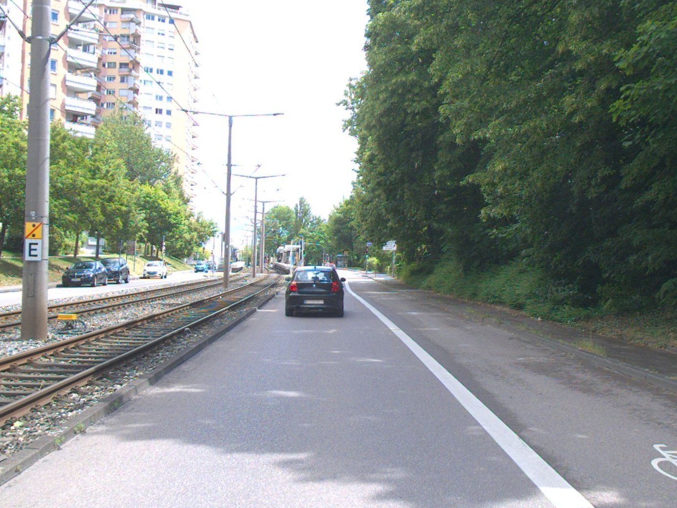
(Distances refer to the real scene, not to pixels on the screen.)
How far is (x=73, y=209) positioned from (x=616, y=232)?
41.8 m

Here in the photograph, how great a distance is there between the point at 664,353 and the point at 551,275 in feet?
29.6

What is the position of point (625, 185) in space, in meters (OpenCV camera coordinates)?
(6.81, -1.54, 18.58)

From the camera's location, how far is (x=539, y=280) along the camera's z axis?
72.0ft

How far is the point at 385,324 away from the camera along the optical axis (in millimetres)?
19756

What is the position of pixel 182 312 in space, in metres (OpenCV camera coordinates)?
(-4.88, 1.75, 24.62)

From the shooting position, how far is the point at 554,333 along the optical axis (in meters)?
16.5

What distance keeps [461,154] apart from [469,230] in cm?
424

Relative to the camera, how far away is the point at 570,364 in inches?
483

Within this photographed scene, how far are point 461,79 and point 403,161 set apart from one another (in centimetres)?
1491

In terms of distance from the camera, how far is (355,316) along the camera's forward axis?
2311 cm

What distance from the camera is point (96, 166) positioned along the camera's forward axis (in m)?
62.3

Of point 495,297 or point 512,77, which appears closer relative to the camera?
point 512,77

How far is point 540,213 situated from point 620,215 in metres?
2.10

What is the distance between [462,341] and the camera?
15.8 m

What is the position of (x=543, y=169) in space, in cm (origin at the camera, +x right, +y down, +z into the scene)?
(475, -186, 1818)

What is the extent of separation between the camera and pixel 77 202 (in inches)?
1854

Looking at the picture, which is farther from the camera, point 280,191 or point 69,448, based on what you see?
point 280,191

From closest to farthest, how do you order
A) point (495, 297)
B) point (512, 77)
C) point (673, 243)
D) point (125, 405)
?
point (125, 405) → point (673, 243) → point (512, 77) → point (495, 297)

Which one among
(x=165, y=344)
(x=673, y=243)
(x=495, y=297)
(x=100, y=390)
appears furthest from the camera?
(x=495, y=297)

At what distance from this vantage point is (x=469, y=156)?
33513mm

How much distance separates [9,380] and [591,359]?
29.1 ft

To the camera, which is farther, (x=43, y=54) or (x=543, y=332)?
(x=543, y=332)
